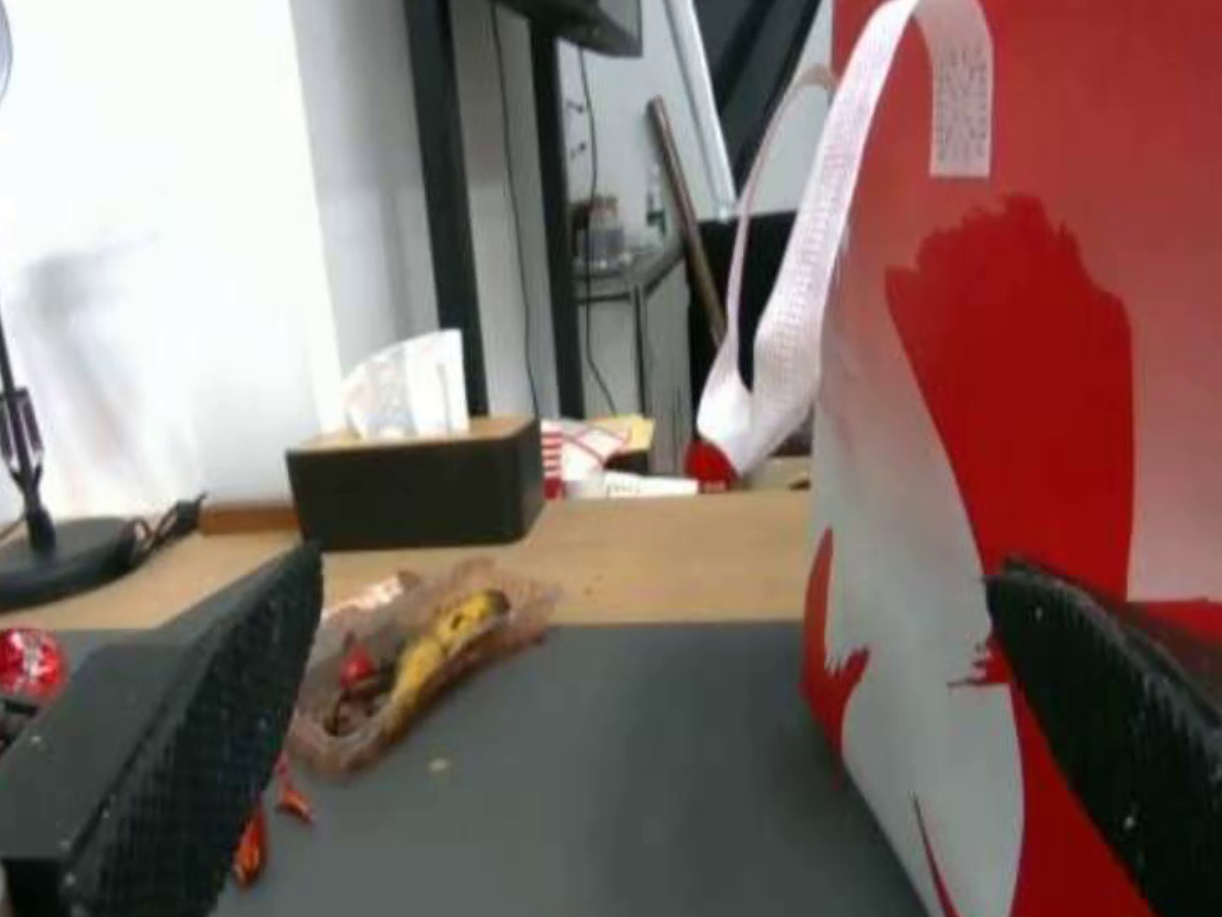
Farther one, the tissue box or the bag? -> The tissue box.
Guess the length of the tissue box. -> Roughly 9 in.
